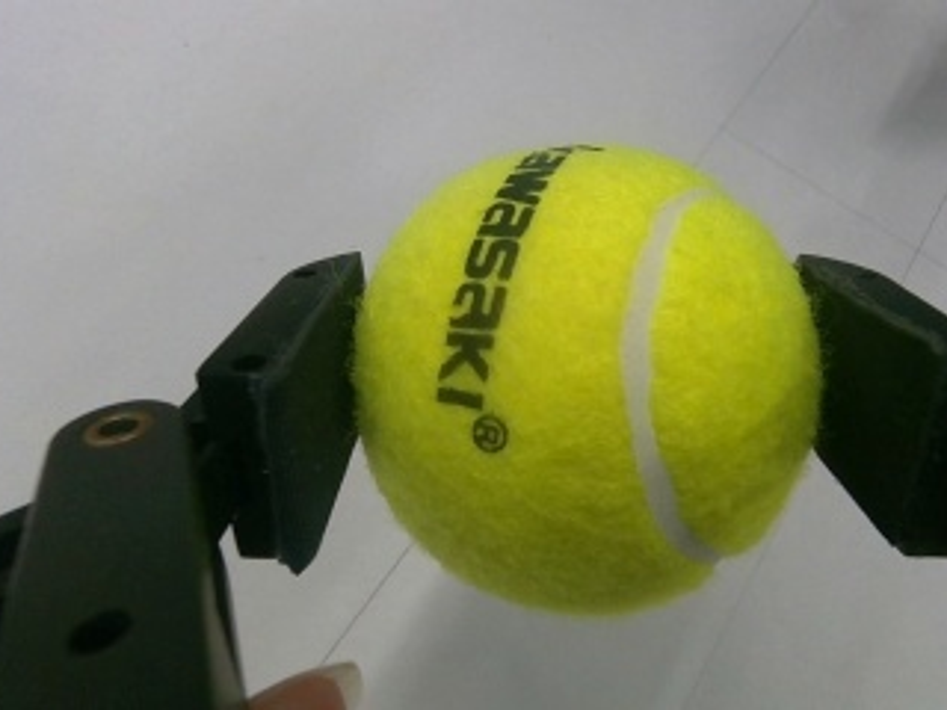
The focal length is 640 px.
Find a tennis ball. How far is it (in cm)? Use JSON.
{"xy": [584, 368], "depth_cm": 7.6}
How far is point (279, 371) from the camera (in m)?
0.07
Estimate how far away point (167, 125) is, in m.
0.24
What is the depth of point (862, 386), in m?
0.09
